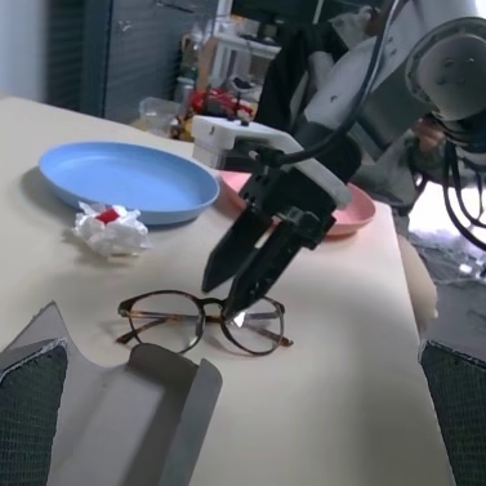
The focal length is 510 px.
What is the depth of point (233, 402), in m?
0.31
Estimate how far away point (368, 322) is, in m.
0.42
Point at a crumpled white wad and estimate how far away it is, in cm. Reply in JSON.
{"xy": [110, 231], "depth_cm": 41.0}
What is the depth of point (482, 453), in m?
0.08
